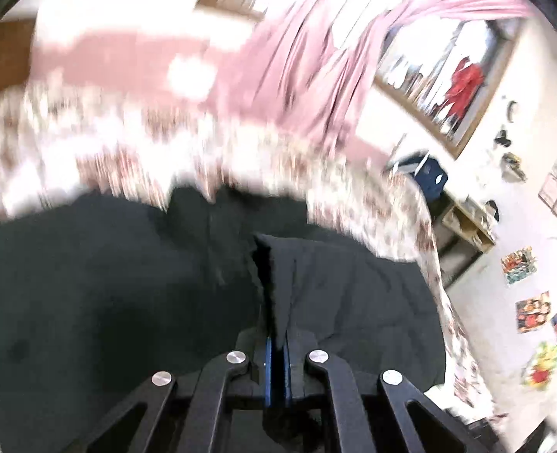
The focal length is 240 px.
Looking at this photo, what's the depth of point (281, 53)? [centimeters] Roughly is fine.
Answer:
Somewhere near 79 cm.
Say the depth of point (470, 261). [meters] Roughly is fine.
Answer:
That's 1.68 m.
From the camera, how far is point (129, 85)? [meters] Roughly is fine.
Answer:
Maybe 0.79 m.
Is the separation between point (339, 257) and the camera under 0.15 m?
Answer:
No.
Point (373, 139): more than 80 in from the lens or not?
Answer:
No.
